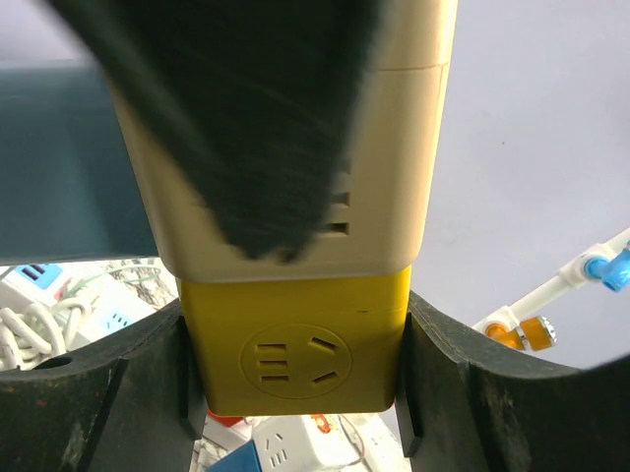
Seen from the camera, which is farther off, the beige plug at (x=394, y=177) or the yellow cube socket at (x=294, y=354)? the yellow cube socket
